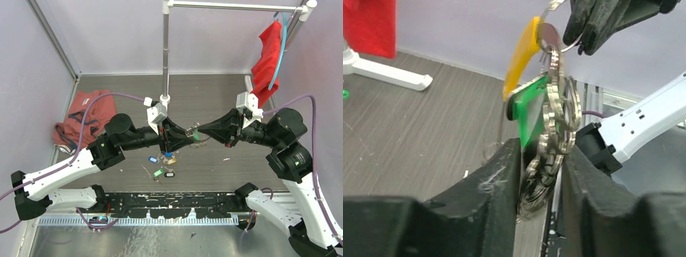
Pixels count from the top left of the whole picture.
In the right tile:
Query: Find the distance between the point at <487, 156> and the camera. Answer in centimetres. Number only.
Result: 59.9
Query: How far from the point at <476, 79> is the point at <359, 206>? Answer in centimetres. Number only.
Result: 70.6
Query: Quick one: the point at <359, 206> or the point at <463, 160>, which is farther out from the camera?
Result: point at <463, 160>
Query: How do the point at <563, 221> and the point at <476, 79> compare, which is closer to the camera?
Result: point at <563, 221>
